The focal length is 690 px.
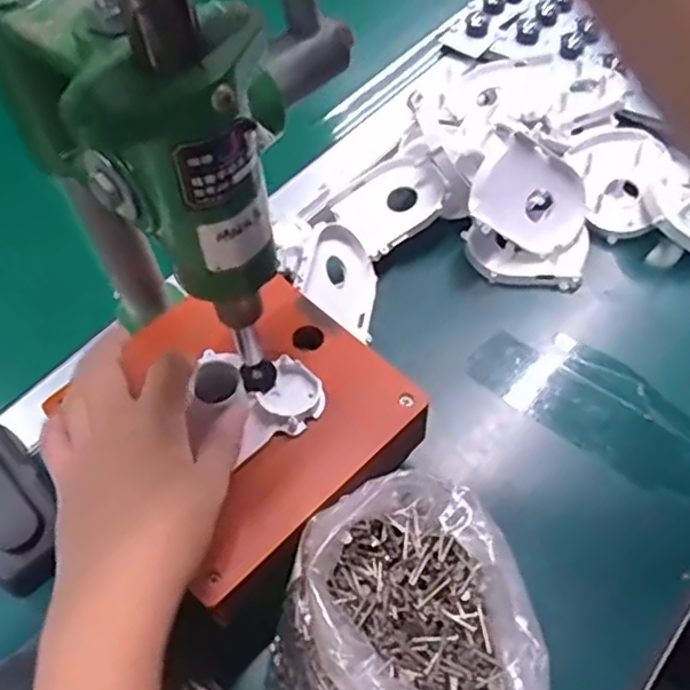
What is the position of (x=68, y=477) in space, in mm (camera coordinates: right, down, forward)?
(-124, 59, 310)

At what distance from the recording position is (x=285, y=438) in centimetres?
35.8

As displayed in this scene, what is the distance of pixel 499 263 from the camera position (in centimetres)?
49.2

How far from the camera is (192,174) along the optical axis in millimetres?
229

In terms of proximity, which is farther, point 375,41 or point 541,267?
point 375,41

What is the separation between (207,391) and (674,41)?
9.91 inches

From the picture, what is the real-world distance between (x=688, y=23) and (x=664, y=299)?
0.28 m

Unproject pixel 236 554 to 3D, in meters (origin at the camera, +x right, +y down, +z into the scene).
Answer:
(-0.051, 0.099, 0.329)

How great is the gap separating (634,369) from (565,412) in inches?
2.29

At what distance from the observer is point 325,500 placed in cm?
35.2

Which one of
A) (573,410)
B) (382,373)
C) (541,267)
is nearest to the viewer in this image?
(382,373)

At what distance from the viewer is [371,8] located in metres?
0.65

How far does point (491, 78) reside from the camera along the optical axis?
22.39 inches

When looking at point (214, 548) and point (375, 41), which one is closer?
point (214, 548)

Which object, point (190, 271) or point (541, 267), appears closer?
point (190, 271)

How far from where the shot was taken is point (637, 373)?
44.9cm

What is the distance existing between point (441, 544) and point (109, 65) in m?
0.23

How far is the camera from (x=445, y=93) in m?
0.58

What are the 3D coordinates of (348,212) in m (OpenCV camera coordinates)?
(0.003, -0.099, 0.514)

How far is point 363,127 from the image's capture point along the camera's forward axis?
0.60 meters

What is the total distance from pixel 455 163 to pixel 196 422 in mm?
275

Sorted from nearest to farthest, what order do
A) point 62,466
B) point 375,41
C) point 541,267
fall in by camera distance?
point 62,466 < point 541,267 < point 375,41
